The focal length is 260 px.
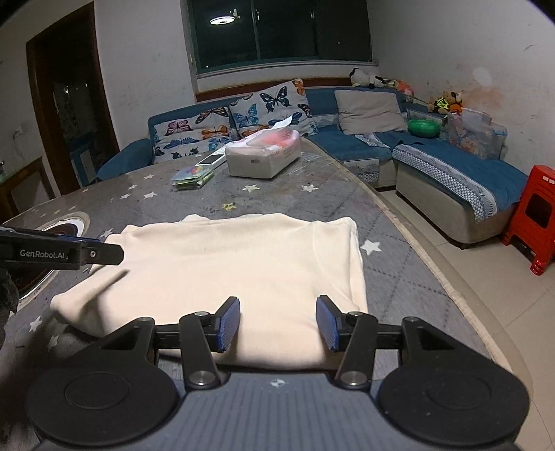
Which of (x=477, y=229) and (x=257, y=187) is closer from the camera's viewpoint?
(x=257, y=187)

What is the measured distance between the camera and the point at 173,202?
381mm

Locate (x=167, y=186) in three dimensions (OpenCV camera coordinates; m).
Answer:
(-0.204, -0.099, 0.443)

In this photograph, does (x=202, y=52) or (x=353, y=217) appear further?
(x=202, y=52)

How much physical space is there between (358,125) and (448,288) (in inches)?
78.20

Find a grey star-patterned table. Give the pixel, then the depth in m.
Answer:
(399, 278), 0.205 m

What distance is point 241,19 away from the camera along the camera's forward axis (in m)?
1.98

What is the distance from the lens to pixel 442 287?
18.7 centimetres

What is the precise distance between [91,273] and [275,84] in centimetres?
242.9

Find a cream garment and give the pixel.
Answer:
[222,274]

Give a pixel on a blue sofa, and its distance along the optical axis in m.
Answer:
(461, 167), 1.129 m

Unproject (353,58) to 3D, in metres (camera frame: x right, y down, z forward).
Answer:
(0.901, -2.143, 2.395)

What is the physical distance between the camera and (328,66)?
7.363 feet

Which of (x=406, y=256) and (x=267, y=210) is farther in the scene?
(x=267, y=210)

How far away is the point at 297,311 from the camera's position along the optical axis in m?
0.16

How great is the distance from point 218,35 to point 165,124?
1.32m

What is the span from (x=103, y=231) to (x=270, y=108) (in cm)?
175.2

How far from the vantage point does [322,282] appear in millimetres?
181

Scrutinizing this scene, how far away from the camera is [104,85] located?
153.0 cm

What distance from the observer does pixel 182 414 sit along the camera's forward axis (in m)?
0.04
